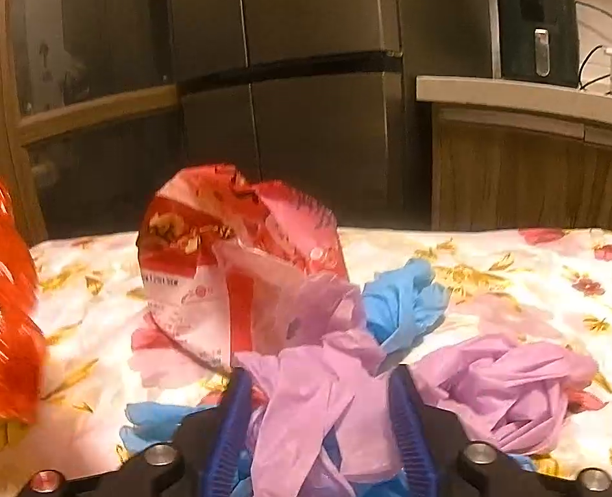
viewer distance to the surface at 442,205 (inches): 32.9
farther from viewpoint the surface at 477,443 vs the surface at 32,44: surface at 32,44
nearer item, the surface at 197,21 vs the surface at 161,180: surface at 197,21
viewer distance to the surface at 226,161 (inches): 41.8
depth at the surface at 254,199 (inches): 8.5
